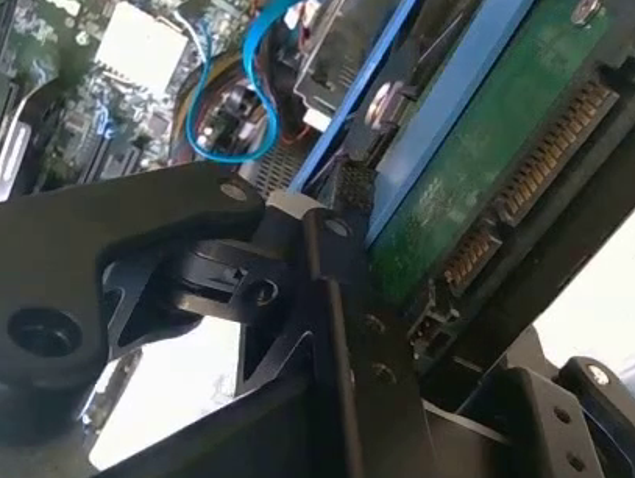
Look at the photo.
**So is the surface at (599, 78) further from the camera than 38 mm, would you say? Answer yes or no.**
yes

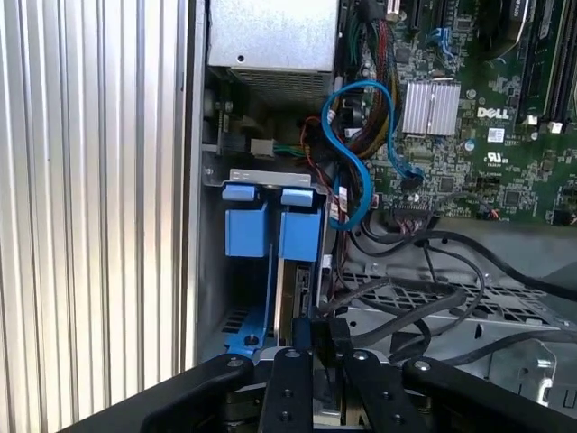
**So is the surface at (559, 273) further from the camera than 100 mm, would you say? Answer yes or no.**
yes

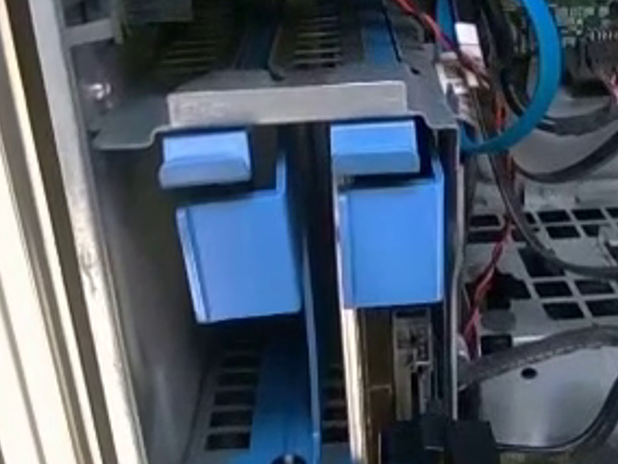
**So is the surface at (429, 349) further from the camera than 78 mm, would you say? Answer yes or no.**
yes

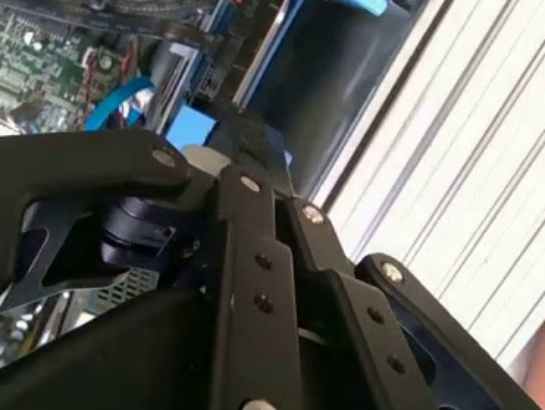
**So is the surface at (309, 373) further from the camera than 200 mm, would you say? Answer yes or no.**
no

